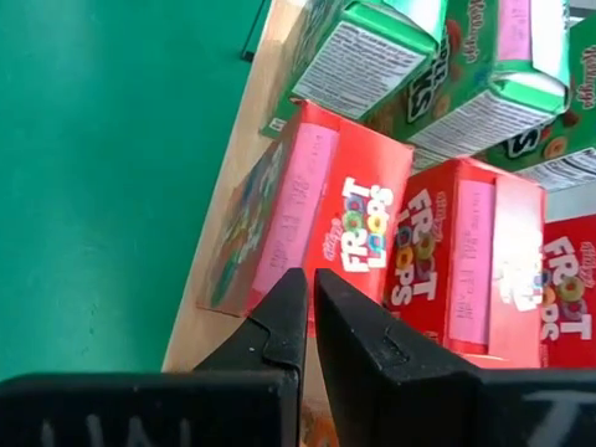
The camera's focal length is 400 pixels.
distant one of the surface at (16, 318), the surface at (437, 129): The surface at (16, 318).
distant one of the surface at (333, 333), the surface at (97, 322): The surface at (97, 322).
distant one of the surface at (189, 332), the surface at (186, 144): The surface at (186, 144).
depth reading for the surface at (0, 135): 0.328 metres.
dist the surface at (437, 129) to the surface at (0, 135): 0.348 metres.
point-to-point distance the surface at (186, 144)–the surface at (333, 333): 0.336 metres.
